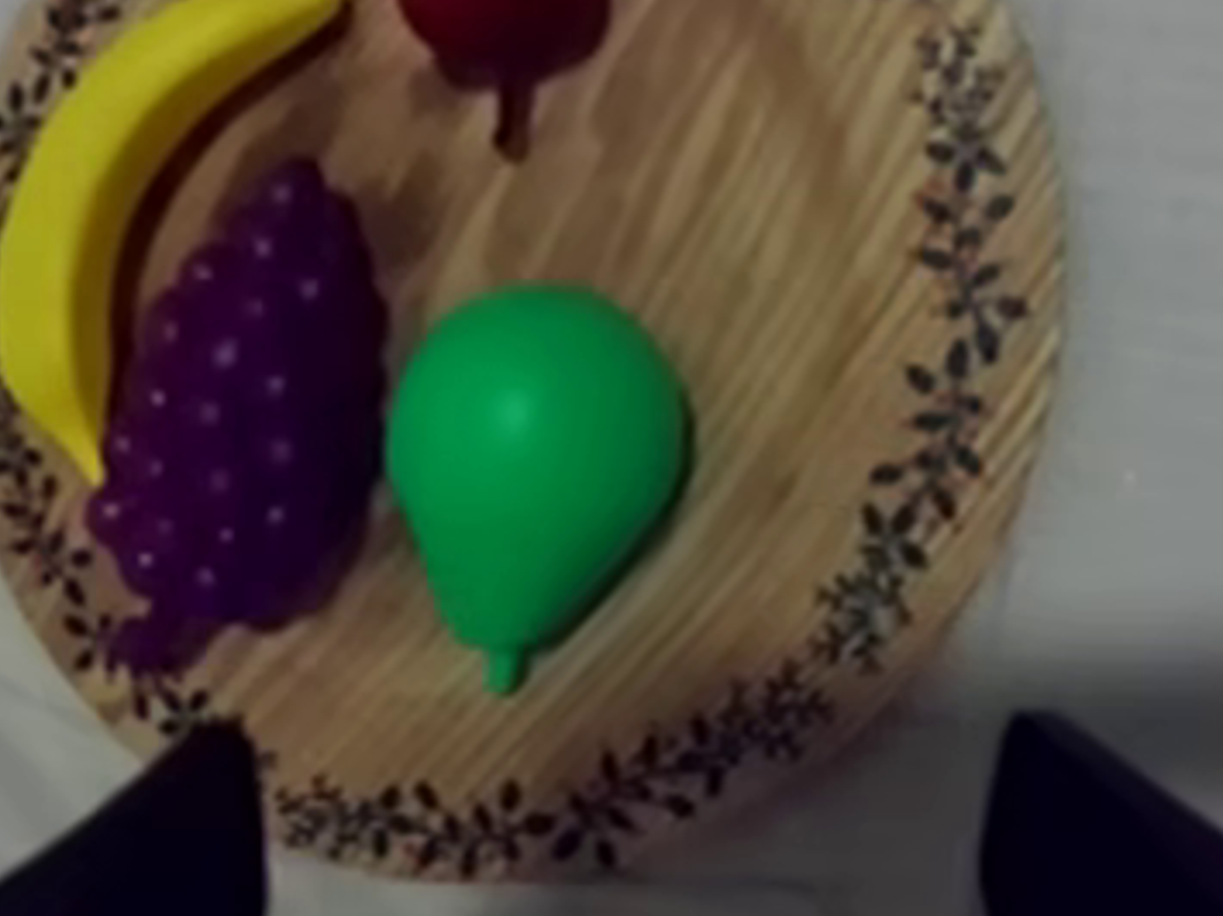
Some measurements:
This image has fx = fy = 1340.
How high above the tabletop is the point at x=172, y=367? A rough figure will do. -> ~50 millimeters
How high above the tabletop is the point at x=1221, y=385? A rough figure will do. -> ~0 millimeters
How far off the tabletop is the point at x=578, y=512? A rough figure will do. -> ~47 millimeters
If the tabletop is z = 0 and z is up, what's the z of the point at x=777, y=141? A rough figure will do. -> ~0 millimeters
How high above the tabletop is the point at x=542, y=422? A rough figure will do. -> ~56 millimeters
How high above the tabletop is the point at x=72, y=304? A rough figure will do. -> ~32 millimeters
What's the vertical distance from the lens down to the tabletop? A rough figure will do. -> ~329 millimeters
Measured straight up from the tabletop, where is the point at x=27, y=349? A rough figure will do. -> ~35 millimeters
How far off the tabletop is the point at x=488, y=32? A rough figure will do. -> ~31 millimeters
